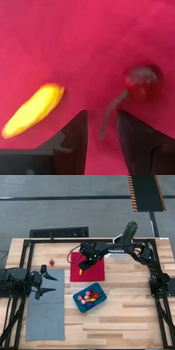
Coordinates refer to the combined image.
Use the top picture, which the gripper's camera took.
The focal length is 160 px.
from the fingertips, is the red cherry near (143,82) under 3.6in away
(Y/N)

Y

